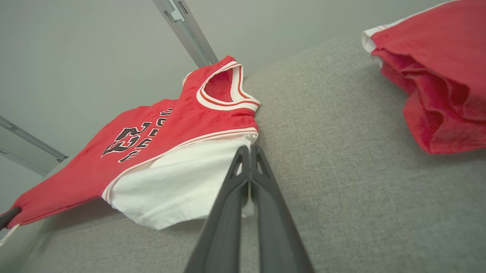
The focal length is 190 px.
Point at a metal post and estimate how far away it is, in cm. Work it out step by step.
Position in the image: (186, 30)
Opposite edges: (177, 36), (196, 23)
Span in pixels = √((196 - 177)² + (36 - 23)²) = 23 px
Physical span ≈ 6.8 cm
Distance from the camera = focal length × physical span / span in pixels = 190 × 6.8 / 23 = 56.2 cm
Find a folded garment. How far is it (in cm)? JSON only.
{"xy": [441, 83], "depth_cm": 11.1}
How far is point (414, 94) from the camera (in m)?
0.139
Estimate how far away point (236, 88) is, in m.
0.244
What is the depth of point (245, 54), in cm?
59.2
